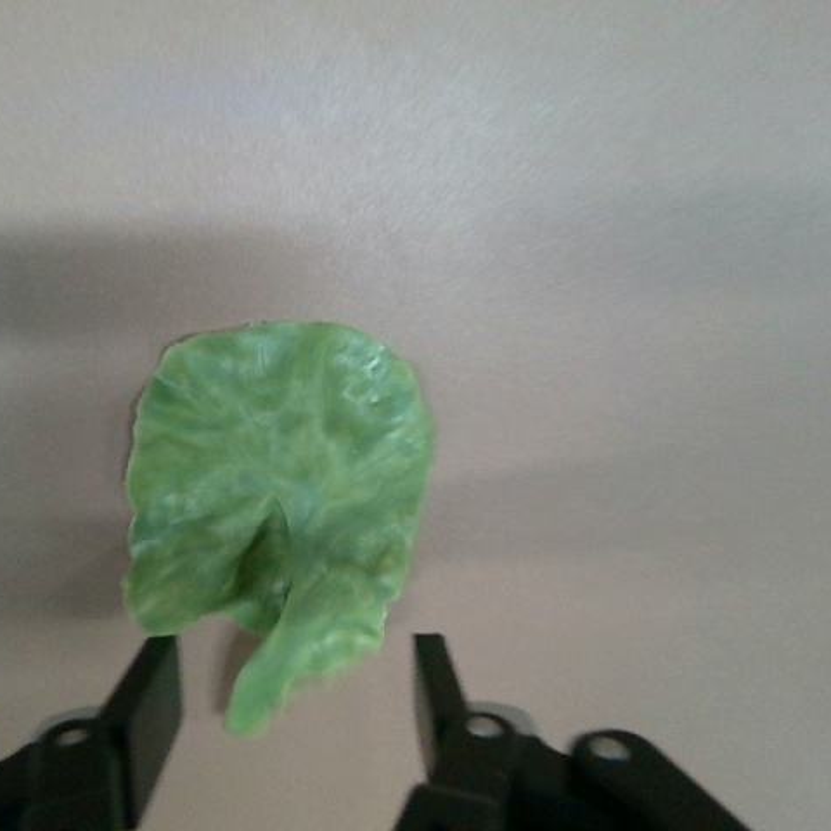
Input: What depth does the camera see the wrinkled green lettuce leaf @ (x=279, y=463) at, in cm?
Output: Close to 19.4 cm.
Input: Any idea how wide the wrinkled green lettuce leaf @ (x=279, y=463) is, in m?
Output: roughly 0.085 m
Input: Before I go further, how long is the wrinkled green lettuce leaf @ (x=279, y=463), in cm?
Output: Estimated 12.9 cm.
